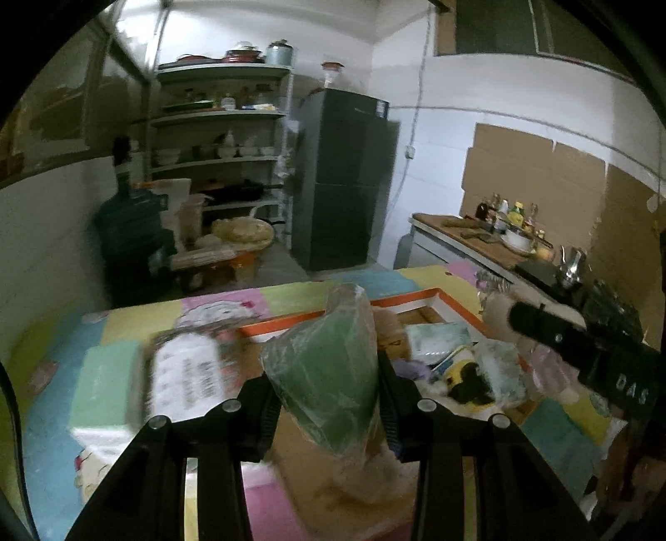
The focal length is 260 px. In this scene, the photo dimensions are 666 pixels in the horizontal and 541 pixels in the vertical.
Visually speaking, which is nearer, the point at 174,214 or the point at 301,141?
the point at 174,214

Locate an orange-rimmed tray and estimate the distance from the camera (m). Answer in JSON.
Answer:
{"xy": [416, 298], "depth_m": 0.358}

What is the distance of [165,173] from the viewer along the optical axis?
1.438 m

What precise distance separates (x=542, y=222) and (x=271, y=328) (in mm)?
1457

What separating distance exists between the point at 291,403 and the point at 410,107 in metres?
2.245

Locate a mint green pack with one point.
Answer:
(104, 383)

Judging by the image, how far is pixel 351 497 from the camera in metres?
0.145

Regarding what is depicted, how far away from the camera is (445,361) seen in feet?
0.806

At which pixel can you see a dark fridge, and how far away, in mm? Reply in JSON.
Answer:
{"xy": [346, 183], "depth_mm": 1830}

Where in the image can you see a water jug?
(125, 233)

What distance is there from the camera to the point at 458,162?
1413mm

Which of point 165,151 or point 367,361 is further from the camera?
point 165,151

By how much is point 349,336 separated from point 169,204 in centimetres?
123.3

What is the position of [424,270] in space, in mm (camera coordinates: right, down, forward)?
(195, -41, 507)

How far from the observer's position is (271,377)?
0.086 metres

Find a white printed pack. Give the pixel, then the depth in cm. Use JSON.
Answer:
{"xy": [187, 375], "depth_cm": 16.3}

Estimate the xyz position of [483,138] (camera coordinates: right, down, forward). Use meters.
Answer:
(0.945, -0.940, 1.165)

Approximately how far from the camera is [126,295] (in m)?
0.722

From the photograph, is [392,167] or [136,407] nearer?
[136,407]

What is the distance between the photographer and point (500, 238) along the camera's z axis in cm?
107.3

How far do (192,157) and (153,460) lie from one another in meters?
2.016

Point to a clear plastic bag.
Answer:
[329, 371]

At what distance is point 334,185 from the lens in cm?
179.7
